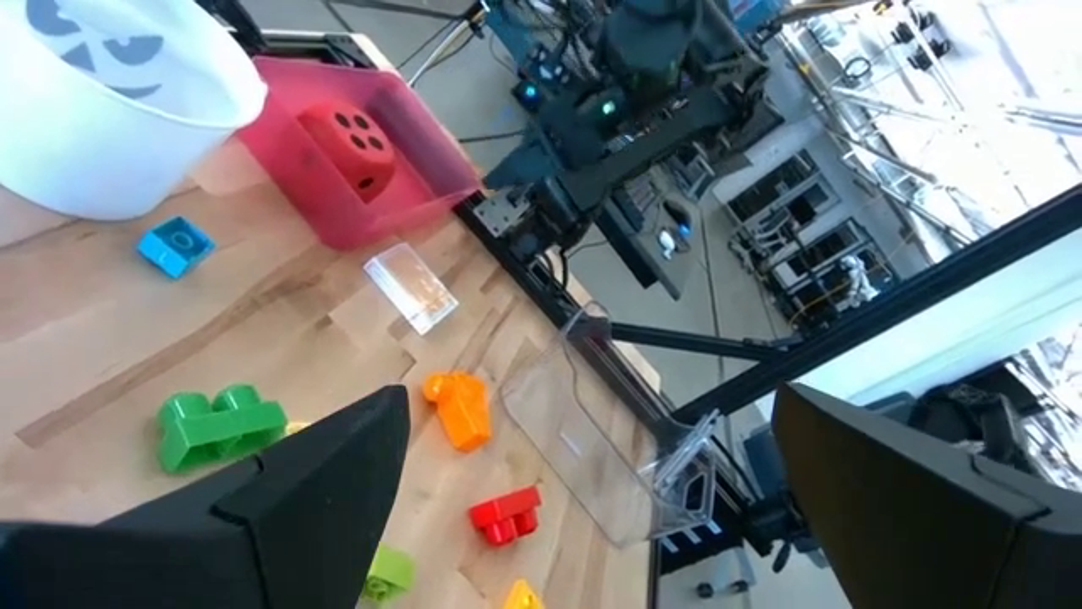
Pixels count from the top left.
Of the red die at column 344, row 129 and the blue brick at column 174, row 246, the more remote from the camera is the red die.
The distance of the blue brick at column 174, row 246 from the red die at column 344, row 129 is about 19.5 cm.
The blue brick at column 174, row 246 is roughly 3.5 cm across.
